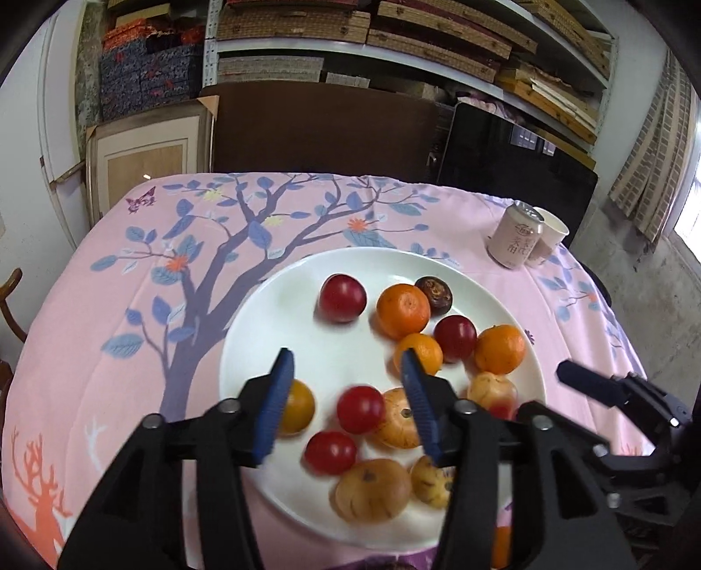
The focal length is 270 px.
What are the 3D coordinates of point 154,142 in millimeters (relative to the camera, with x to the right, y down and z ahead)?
(-719, -550, 706)

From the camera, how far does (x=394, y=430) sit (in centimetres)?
14.3

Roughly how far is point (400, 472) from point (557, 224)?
0.432 metres

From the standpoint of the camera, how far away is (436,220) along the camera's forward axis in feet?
1.297

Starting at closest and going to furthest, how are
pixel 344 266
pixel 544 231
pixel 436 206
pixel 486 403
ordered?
pixel 486 403 → pixel 344 266 → pixel 544 231 → pixel 436 206

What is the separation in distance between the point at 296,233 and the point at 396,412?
0.793 ft

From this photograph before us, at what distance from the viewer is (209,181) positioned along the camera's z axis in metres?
0.380

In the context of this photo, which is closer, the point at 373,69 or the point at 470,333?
the point at 470,333

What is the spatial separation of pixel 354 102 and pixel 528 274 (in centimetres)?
81.9

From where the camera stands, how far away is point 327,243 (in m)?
0.315

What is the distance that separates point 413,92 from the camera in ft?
2.709

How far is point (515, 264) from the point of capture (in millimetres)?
339

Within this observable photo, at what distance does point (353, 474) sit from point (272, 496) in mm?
45

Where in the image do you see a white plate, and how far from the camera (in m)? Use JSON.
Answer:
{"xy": [267, 316], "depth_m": 0.202}

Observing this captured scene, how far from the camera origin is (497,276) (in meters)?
0.332

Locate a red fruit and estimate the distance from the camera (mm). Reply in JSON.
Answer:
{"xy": [362, 409], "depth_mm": 140}

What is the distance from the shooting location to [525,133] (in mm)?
770

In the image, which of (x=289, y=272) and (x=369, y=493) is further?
(x=289, y=272)

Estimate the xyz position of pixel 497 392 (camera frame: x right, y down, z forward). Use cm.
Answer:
(10.8, 7.3, 16.1)
